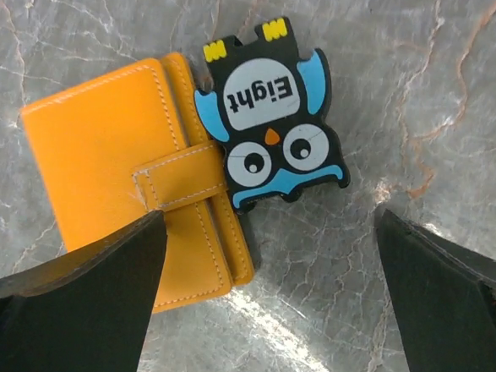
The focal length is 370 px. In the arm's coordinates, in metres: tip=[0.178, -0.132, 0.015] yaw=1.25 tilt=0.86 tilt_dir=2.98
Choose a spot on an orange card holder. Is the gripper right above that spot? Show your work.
Orange card holder: pixel (128, 157)
Going straight down, the gripper lands at: (275, 213)
Gap right in the image ~ -0.059 m
Gap up in the image ~ 0.023 m
Image right, in the arm's axes = (cos(yaw), sin(yaw)) = (cos(1.25), sin(1.25)) = (0.315, 0.949)
Image up, in the arm's axes = (-sin(yaw), cos(yaw)) = (-0.949, 0.315)
Move = gap right * image right + gap up * image up = -0.059 * (0.315, 0.949) + 0.023 * (-0.949, 0.315) = (-0.040, -0.049) m
Goal = tip + move = (0.178, -0.132) + (-0.040, -0.049) = (0.138, -0.181) m
Distance to move = sqrt((-0.040)**2 + (-0.049)**2) = 0.063 m
Lined up (within 0.02 m)? 0.063 >= 0.02, so no
